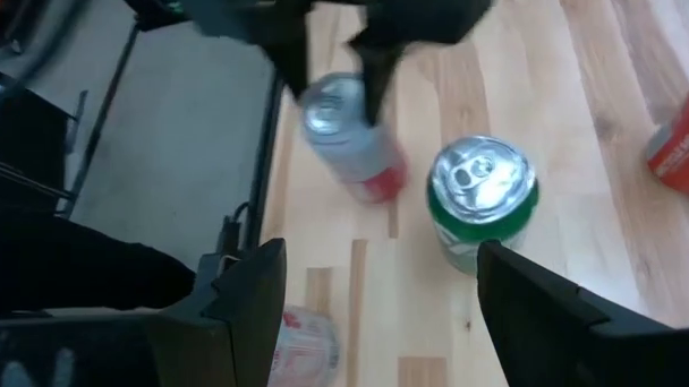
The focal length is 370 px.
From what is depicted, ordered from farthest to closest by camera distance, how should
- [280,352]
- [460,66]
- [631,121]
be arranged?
[460,66] > [631,121] > [280,352]

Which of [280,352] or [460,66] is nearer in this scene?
[280,352]

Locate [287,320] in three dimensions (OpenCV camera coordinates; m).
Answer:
(-0.035, 0.078, 0.225)

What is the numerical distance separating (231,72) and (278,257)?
181.5cm

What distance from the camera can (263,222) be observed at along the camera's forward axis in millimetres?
389

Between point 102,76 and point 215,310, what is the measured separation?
97.29 inches

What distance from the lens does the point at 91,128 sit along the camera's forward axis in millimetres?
1875

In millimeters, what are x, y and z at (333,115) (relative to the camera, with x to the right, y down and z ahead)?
(-7, -54, 257)

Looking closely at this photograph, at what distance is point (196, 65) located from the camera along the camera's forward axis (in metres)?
1.845

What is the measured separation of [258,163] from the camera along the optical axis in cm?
42.6

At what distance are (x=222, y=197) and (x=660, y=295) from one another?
1356mm

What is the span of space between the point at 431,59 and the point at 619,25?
0.183m

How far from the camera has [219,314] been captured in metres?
0.064

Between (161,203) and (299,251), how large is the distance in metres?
1.349

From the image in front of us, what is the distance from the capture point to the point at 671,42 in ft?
1.082

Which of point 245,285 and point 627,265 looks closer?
point 245,285

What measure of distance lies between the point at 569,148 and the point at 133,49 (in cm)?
234.9

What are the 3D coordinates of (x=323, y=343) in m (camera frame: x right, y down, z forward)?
(-0.015, 0.111, 0.272)

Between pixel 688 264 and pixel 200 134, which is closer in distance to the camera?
pixel 688 264

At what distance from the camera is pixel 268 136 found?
17.33 inches

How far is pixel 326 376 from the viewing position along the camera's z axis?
285 mm

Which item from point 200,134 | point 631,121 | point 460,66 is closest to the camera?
point 631,121

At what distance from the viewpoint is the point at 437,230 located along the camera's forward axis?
229 millimetres
